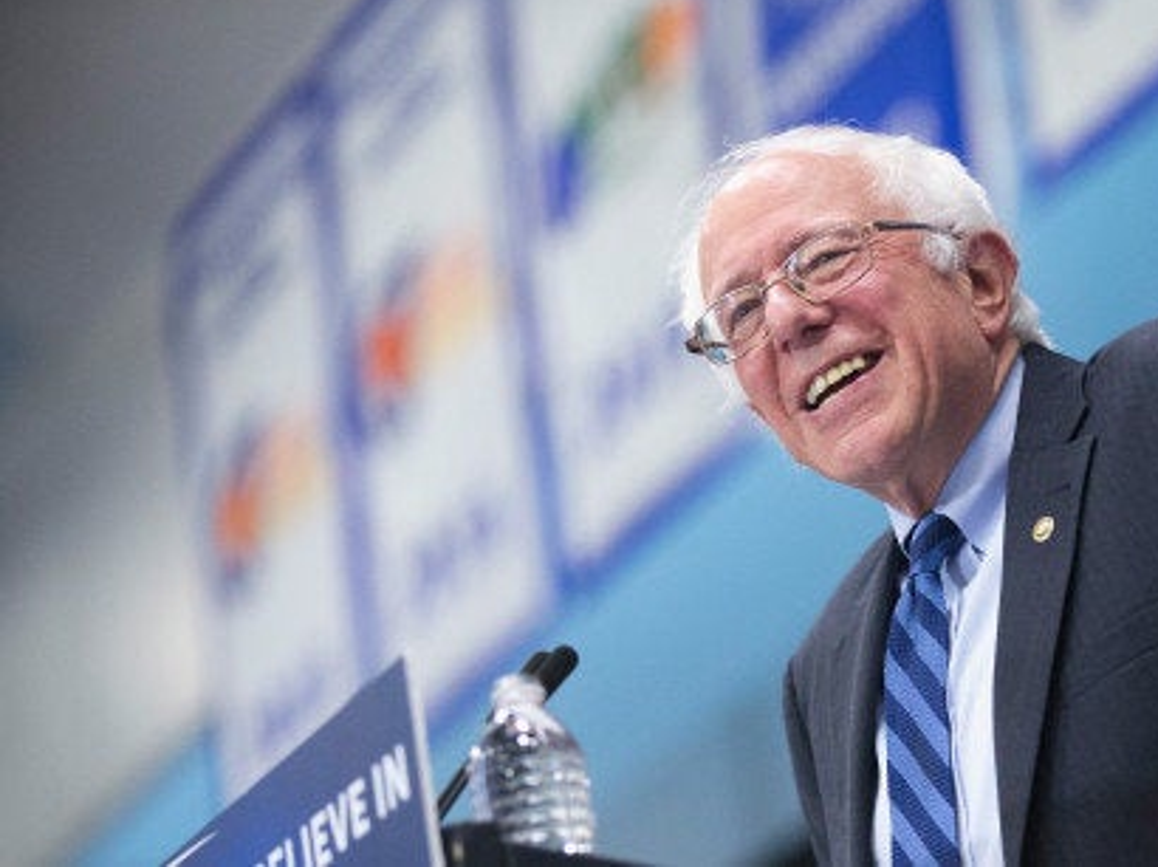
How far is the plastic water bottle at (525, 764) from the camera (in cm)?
390.6
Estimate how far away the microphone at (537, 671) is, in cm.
405.5
